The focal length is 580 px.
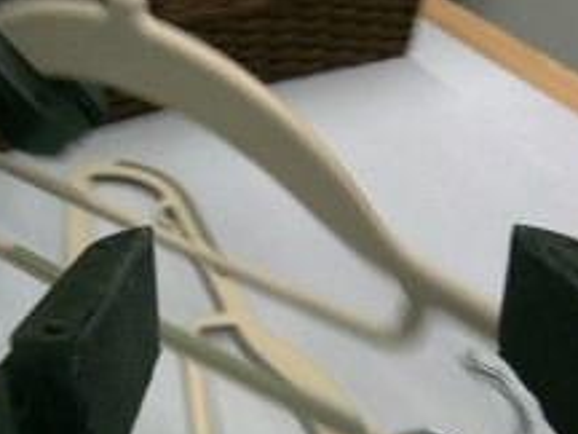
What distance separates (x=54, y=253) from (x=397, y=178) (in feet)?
0.719

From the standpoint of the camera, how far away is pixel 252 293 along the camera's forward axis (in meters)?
0.311

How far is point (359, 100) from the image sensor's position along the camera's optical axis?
45.8 centimetres

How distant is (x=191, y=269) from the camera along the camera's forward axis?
31.9cm

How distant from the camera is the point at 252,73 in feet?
1.461

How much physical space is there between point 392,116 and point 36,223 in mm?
263

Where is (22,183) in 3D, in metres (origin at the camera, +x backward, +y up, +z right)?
(-0.358, 0.021, -0.165)

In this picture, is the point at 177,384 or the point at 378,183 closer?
the point at 177,384

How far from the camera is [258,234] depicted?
342mm

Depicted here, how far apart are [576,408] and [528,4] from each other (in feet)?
5.700

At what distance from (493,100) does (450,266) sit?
19.7cm

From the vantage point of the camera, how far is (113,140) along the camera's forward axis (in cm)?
39.7

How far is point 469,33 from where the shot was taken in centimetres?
59.8

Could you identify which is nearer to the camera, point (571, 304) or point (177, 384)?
point (571, 304)

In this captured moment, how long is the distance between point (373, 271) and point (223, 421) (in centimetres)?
12.0

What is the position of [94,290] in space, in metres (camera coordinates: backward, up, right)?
(-0.079, -0.010, -0.027)

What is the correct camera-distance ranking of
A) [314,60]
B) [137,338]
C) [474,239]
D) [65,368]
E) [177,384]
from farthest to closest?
1. [314,60]
2. [474,239]
3. [177,384]
4. [137,338]
5. [65,368]

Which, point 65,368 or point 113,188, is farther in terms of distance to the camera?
point 113,188

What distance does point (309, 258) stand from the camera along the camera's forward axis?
33.1 cm

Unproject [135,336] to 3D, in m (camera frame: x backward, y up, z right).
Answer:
(-0.088, -0.018, -0.023)

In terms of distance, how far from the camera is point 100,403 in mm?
73

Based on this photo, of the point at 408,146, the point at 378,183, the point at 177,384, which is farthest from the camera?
the point at 408,146

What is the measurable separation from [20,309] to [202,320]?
3.65 inches
